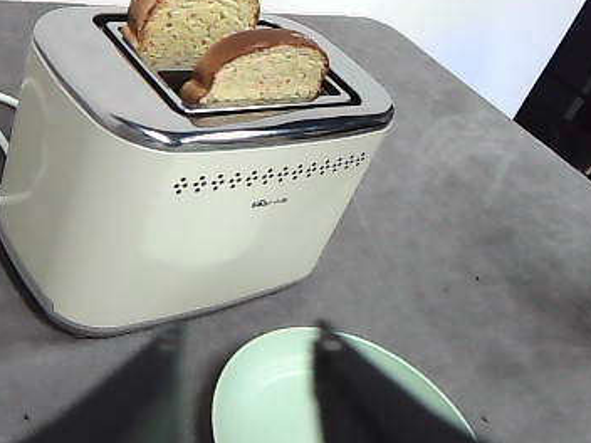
> Can you tell me the distance from the gripper's fingers to the toaster near 153,208? (Unit: millimeters)
319
> How far laterally do the gripper fingers have to travel to be aligned with the mint-green plate near 264,410? (Unit: millimeters) Positive means right.
11
> To point directly at the mint-green plate near 264,410, which way does the arm need to shift in the wrist camera view, upward or downward?
down
> How much more must the gripper move forward for its fingers to be level with the bread near 182,10? (Unit: millimeters)
391
